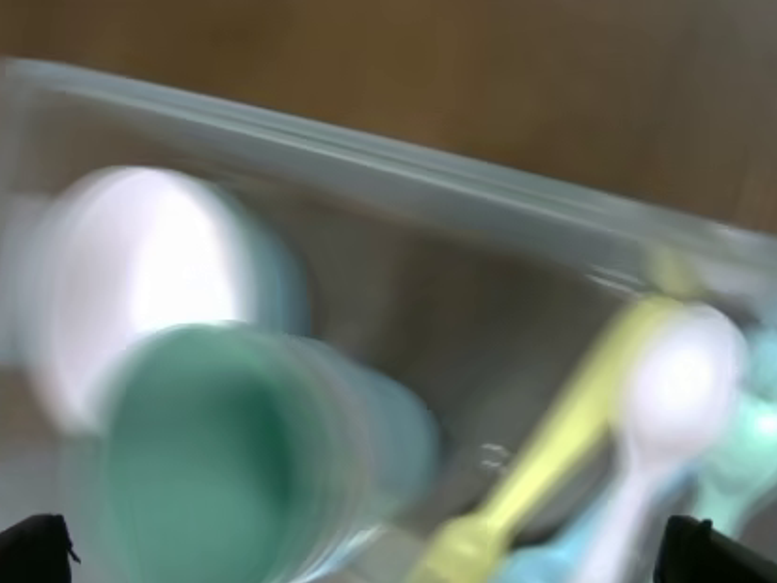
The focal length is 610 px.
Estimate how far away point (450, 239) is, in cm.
25.4
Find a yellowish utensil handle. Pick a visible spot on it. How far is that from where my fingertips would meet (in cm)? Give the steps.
Where the fingertips would meet: at (362, 544), depth: about 9.5 cm
Yellowish utensil handle: at (569, 431), depth: about 22.5 cm
Forward = object depth - fingertip depth = 22.5 - 9.5 = 13.0 cm
Right of the fingertips: about 7.5 cm
Down from the fingertips: about 0.4 cm
Distance = sqrt(forward^2 + right^2 + down^2) = sqrt(13.0^2 + 7.5^2 + 0.4^2) = 15.0 cm
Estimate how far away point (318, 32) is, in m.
0.28
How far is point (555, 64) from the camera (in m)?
0.23
